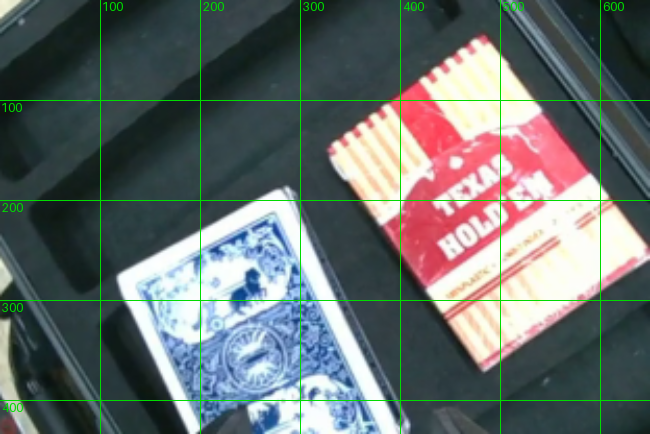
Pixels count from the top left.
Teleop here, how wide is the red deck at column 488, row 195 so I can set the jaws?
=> about 2.6 in
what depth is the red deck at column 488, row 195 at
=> about 8.4 in
